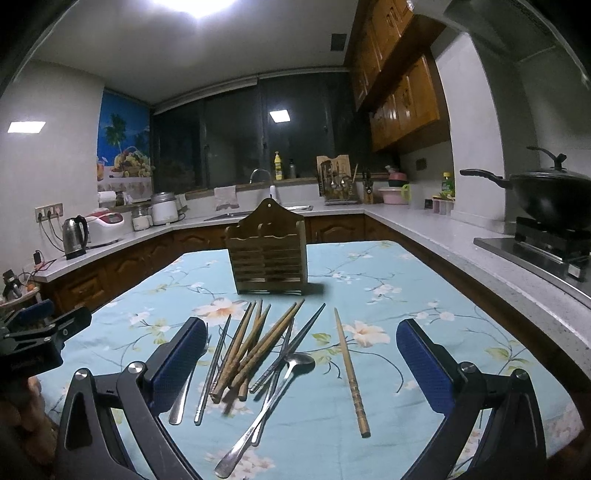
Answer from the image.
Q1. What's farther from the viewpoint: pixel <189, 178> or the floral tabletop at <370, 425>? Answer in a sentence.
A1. Comparing the floral tabletop at <370, 425> and pixel <189, 178>, the more distant object is pixel <189, 178>.

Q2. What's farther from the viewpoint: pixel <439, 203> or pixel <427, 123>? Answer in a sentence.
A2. Comparing pixel <427, 123> and pixel <439, 203>, the more distant object is pixel <439, 203>.

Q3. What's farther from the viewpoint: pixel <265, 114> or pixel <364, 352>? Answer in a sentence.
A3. Comparing pixel <364, 352> and pixel <265, 114>, the more distant object is pixel <265, 114>.

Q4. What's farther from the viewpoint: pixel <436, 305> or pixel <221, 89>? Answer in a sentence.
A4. Comparing pixel <221, 89> and pixel <436, 305>, the more distant object is pixel <221, 89>.

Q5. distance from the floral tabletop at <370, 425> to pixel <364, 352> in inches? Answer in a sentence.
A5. A string stretched from the floral tabletop at <370, 425> to pixel <364, 352> would measure 4.3 inches.

